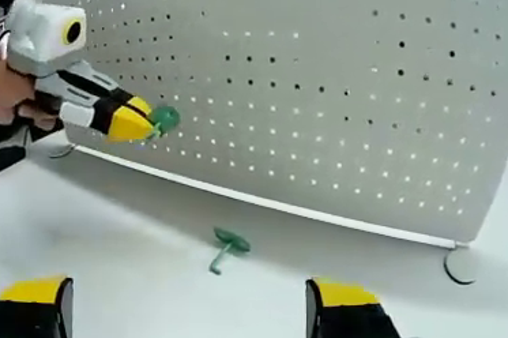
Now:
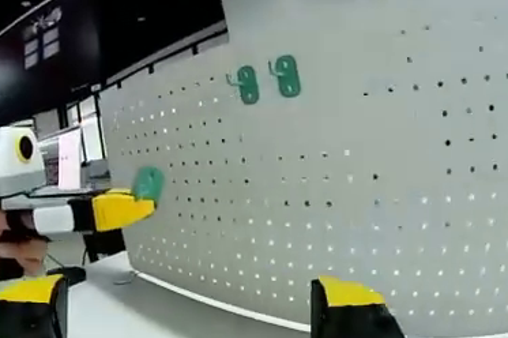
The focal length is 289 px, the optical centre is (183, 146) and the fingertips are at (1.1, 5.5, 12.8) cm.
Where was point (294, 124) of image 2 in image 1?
out of view
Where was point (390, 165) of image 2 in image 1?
[334, 49]
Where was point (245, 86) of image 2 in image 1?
out of view
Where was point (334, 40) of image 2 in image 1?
out of view
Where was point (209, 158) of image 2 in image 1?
[136, 18]
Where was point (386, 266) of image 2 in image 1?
[328, 157]
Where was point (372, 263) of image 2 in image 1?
[314, 151]
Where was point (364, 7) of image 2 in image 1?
out of view
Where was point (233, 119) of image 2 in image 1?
out of view
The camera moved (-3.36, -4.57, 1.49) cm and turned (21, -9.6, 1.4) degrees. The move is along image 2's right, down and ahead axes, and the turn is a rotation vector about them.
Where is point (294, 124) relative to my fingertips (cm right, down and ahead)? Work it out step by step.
Same point in image 1: out of view, so can't triangulate
Depth by eye ≈ 28.7 cm
Right of the camera ≈ 11.7 cm
Down from the camera ≈ -2.3 cm
Offset = (right, down, depth) - fingertips = (11.7, -2.3, 28.7) - (1.1, 5.5, 12.8) = (10.6, -7.8, 15.9) cm
Between the fingers? no
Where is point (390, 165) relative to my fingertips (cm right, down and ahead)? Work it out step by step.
Same point in image 1: (334, 49)
Lens distortion: too large to triangulate
Depth by eye ≈ 21.8 cm
Right of the camera ≈ 19.2 cm
Down from the camera ≈ 1.8 cm
Offset = (right, down, depth) - fingertips = (19.2, 1.8, 21.8) - (1.1, 5.5, 12.8) = (18.1, -3.7, 9.0) cm
Between the fingers? no
